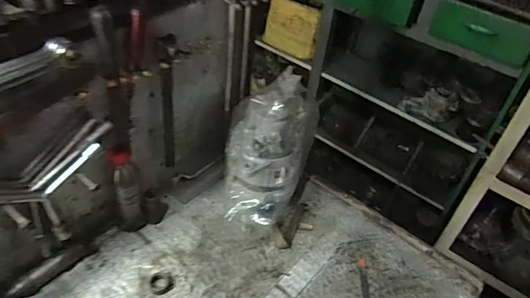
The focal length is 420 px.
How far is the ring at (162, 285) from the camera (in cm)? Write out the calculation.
Opposite edges: (149, 283), (174, 283)
Actual size ≈ 4.2 cm
Apparent size = 174 − 149 = 25 px
Depth = focal length × actual size ÷ apparent size = 420 × 4.2 ÷ 25 = 70.6 cm
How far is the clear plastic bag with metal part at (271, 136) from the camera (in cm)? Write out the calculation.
Opposite edges: (290, 66), (258, 224)
Actual size ≈ 28.1 cm
Apparent size = √((290 − 258)² + (224 − 66)²) = 161 px
Depth = focal length × actual size ÷ apparent size = 420 × 28.1 ÷ 161 = 73.3 cm
